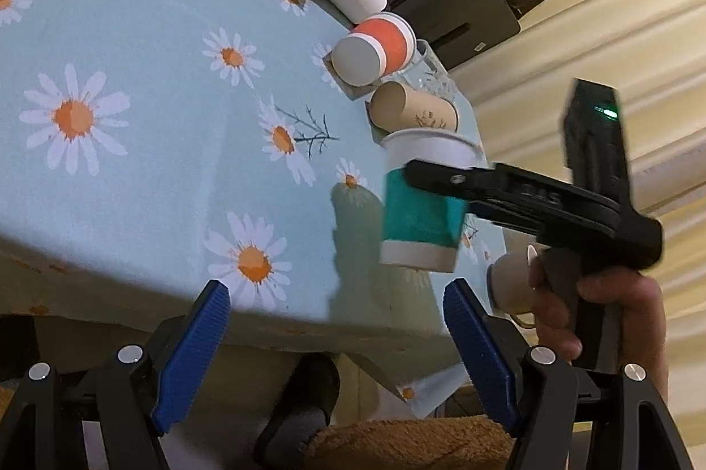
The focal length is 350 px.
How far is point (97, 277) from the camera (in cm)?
13.5
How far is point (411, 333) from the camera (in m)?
0.299
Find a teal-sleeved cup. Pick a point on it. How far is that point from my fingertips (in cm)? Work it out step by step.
Where the fingertips would meet: at (338, 287), depth ≈ 13.1 cm
Teal-sleeved cup: at (423, 223), depth ≈ 22.0 cm
Ahead = object depth - fingertip depth = 22.0 - 13.1 = 8.9 cm
Right of the fingertips ≈ 5.5 cm
Down from the fingertips ≈ -1.7 cm
Total distance = sqrt(ahead^2 + right^2 + down^2) = sqrt(8.9^2 + 5.5^2 + (-1.7)^2) = 10.6 cm
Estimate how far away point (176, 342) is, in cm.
7.7
